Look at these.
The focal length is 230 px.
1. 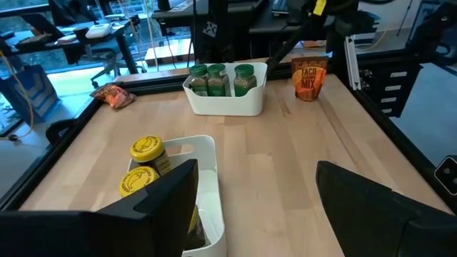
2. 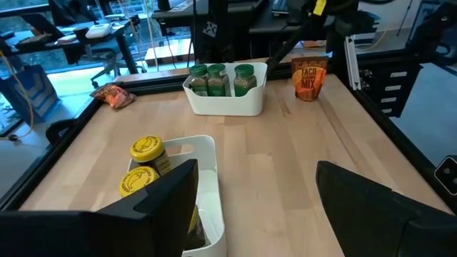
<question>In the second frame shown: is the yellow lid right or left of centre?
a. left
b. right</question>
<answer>a. left</answer>
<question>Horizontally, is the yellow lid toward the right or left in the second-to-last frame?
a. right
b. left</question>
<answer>b. left</answer>
